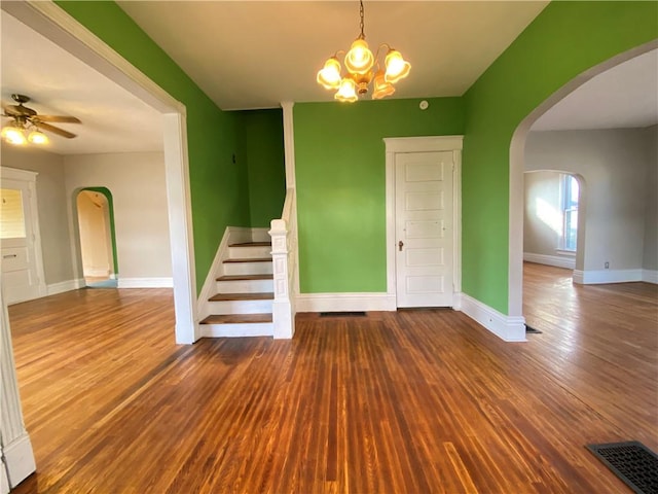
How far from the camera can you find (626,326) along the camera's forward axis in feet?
10.1

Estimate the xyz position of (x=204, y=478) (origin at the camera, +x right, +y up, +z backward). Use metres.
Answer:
(-0.62, -1.14, -1.35)

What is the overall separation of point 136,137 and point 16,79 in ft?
6.81

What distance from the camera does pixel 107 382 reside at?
223 centimetres

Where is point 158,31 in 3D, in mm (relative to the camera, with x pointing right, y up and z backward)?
(-1439, 1822, -2311)

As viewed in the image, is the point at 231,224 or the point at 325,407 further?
the point at 231,224

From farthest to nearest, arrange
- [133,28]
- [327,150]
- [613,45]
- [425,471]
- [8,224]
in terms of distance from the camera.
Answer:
1. [8,224]
2. [327,150]
3. [133,28]
4. [613,45]
5. [425,471]

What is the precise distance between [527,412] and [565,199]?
7.68m

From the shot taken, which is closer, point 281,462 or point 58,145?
point 281,462

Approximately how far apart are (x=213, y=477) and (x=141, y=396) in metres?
1.06

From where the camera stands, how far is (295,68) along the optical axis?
2916 mm

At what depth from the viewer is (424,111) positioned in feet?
12.2

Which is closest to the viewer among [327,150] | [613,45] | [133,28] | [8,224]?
[613,45]

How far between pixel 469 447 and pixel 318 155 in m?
3.41

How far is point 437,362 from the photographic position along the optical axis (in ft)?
7.87

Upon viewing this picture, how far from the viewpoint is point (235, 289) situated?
355 centimetres

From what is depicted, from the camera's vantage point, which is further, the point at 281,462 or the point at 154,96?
the point at 154,96

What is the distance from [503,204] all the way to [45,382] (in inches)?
175

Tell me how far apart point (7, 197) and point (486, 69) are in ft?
25.3

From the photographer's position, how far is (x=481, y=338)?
9.52 feet

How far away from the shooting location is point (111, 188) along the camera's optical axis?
589cm

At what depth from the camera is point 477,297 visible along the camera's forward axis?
11.2ft

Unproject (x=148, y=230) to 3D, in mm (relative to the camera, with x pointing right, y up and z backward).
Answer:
(-3937, 370, -5961)
